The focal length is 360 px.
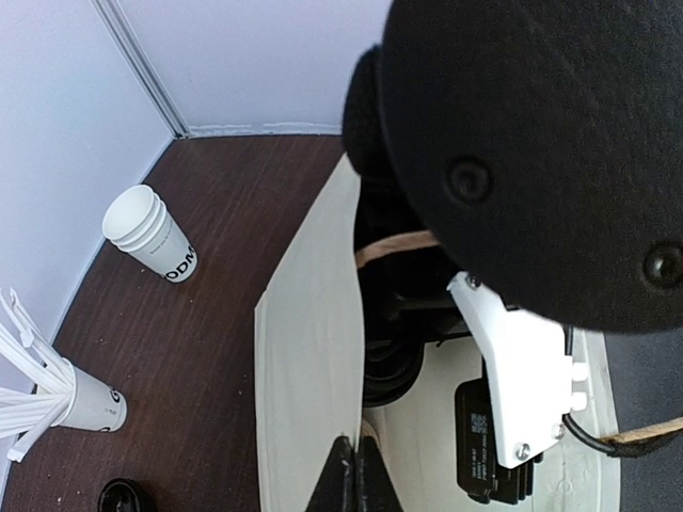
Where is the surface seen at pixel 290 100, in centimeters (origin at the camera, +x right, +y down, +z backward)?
(-11.6, -31.9, -63.3)

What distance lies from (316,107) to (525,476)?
25.98 inches

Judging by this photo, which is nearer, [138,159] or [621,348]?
[621,348]

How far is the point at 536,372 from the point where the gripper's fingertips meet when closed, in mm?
71

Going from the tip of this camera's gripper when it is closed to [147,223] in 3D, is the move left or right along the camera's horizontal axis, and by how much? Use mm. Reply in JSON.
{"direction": "left", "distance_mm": 254}

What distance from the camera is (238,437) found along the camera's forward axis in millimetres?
372

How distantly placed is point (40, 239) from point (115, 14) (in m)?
0.463

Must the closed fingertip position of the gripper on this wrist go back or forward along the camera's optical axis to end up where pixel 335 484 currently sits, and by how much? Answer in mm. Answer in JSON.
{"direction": "back", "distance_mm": 25}

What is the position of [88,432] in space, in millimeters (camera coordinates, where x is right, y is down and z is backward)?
(-394, 247, -399)

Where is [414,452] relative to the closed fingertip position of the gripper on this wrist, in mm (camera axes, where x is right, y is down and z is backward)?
(62, 131, -227)

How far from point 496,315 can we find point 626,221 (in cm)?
8.8

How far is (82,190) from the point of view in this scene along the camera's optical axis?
0.560 metres

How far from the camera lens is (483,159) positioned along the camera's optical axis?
42 millimetres

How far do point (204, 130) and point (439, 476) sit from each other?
793 mm

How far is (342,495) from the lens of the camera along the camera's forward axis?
0.065 m

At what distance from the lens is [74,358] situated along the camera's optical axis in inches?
18.51

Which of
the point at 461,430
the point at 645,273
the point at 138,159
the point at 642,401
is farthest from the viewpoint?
the point at 138,159

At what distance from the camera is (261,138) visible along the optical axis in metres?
0.649

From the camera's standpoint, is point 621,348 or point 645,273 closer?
point 645,273

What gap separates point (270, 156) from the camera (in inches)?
24.11

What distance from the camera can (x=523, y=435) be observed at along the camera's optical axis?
108mm

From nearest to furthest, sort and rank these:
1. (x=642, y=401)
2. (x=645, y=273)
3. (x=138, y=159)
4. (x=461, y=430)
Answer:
1. (x=645, y=273)
2. (x=461, y=430)
3. (x=642, y=401)
4. (x=138, y=159)

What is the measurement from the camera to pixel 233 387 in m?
0.406

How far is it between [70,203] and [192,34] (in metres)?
0.395

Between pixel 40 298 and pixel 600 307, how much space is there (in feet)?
2.516

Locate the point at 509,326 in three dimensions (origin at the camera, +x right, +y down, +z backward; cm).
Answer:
(5.5, 2.1, -11.6)
